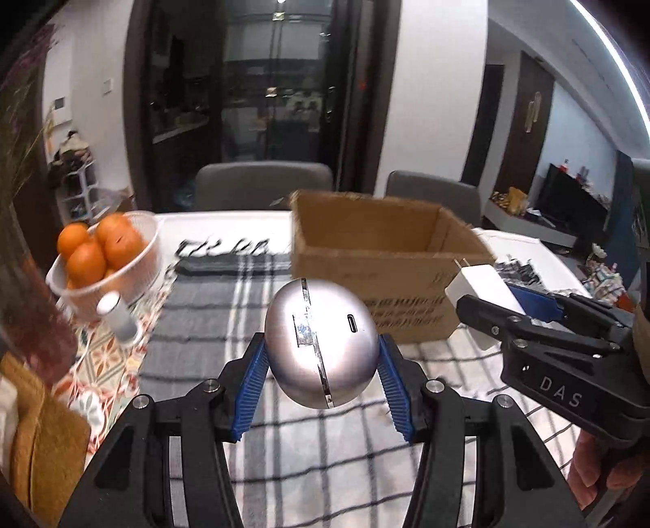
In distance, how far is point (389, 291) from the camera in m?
0.248

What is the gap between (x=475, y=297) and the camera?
133mm

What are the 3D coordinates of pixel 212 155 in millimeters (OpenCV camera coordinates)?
(-675, -744, 1306)

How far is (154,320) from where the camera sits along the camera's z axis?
0.309 m

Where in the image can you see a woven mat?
(41,439)

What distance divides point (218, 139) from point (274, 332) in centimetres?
154.1

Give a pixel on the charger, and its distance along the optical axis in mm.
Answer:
(477, 288), 136 mm

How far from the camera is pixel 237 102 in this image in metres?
1.113

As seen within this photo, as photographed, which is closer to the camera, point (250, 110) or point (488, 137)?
point (250, 110)

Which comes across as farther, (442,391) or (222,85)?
(222,85)

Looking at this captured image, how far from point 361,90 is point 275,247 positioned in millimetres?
1294

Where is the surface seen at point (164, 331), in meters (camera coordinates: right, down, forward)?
(-0.225, 0.078, 0.299)

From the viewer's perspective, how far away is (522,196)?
1918 mm

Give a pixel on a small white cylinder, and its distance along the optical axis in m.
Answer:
(120, 319), 0.248 m

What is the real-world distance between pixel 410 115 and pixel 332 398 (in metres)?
1.509

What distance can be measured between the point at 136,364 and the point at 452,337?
463 millimetres

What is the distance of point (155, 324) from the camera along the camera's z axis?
0.305 m

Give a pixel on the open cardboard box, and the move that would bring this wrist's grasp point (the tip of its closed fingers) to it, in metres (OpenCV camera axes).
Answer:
(382, 280), offset (0.059, -0.030, 0.106)

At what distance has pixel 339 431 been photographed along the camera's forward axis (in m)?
0.230

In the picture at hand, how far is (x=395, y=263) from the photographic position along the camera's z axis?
0.735 feet
